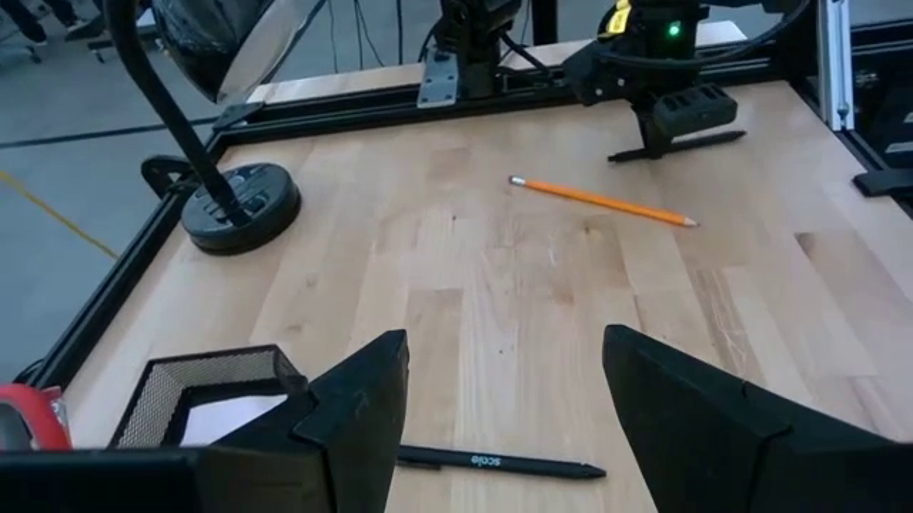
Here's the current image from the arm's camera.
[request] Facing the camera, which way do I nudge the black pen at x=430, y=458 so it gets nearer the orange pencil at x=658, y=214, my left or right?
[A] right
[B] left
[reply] [B]
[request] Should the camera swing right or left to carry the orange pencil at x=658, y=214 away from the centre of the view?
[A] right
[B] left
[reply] [B]
